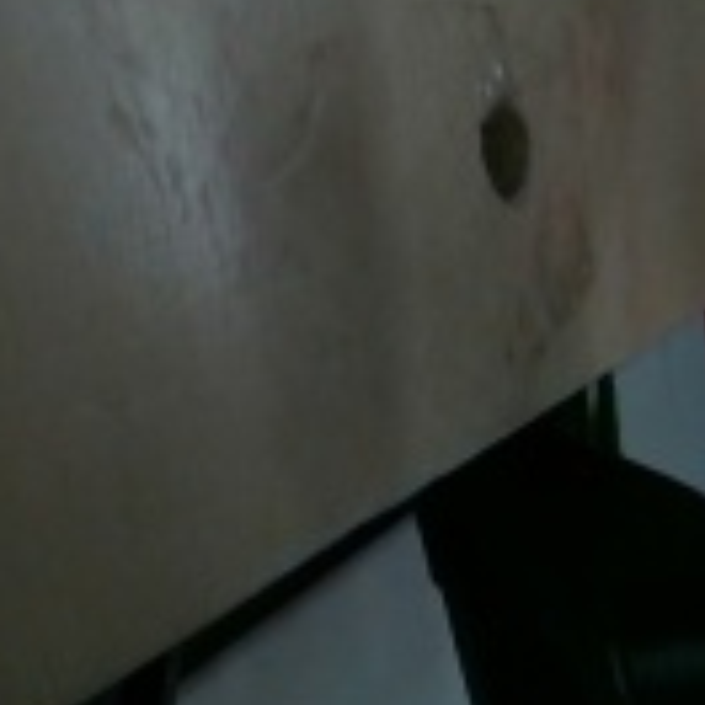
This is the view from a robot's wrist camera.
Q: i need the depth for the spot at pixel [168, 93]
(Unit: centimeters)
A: 6.0 centimeters
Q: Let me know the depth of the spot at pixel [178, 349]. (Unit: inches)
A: 2.4 inches
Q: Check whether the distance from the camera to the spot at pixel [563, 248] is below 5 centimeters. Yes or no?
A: No
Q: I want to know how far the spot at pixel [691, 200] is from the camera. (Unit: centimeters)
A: 11.6 centimeters
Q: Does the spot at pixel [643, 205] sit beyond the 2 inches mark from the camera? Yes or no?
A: Yes
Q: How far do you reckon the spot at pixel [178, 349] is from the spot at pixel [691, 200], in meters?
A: 0.082 meters
